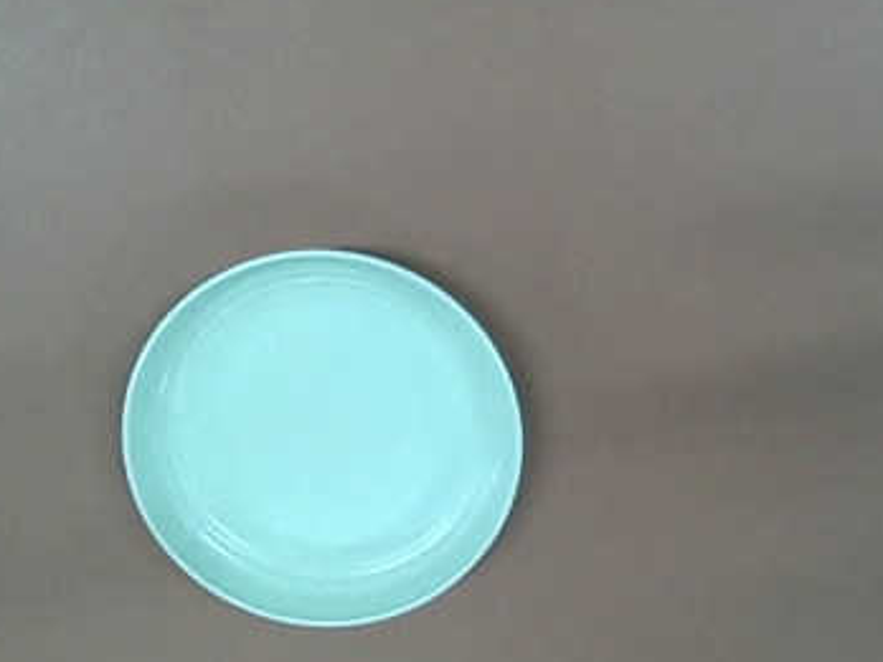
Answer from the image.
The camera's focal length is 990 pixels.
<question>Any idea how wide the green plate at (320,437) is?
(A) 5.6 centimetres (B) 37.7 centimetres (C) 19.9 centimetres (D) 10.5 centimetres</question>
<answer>(C)</answer>
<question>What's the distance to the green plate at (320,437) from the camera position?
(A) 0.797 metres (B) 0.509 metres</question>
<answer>(B)</answer>
